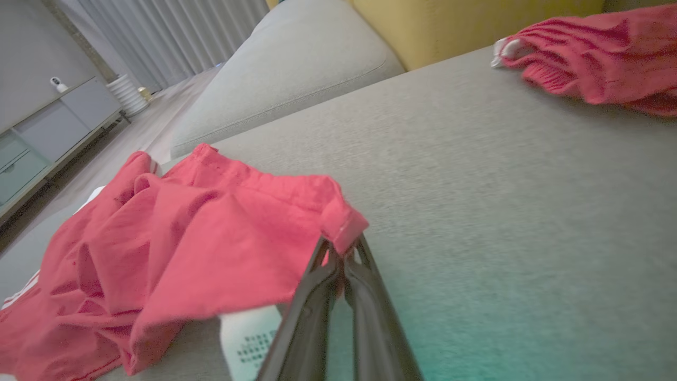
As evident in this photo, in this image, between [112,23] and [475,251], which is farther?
[112,23]

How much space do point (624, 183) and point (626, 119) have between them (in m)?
0.06

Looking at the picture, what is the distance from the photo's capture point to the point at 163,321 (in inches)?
4.52

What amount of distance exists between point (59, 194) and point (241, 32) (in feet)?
8.31

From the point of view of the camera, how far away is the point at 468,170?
0.17 m

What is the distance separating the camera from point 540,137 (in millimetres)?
171

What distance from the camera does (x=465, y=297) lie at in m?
0.12

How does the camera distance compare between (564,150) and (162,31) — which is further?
(162,31)

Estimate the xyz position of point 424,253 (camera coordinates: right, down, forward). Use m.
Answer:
(0.047, 0.023, 0.143)

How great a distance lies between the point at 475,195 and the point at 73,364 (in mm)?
266

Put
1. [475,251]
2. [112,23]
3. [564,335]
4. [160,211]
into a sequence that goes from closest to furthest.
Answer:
[564,335], [475,251], [160,211], [112,23]

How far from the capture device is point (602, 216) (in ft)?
0.41

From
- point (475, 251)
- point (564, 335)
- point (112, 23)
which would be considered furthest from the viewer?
point (112, 23)

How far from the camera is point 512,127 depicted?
18.6cm

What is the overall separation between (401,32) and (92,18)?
414.0cm

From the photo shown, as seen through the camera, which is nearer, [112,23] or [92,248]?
[92,248]

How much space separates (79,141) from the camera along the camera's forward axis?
6.803ft

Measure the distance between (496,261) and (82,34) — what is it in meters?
4.04

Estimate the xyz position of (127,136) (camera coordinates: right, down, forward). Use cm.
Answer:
(-189.7, -68.3, 228.0)

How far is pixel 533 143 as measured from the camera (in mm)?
170

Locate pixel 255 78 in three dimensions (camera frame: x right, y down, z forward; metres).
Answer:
(-0.195, -0.313, 0.602)

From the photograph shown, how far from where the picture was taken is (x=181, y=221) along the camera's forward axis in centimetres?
15.1

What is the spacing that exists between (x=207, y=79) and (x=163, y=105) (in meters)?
0.54
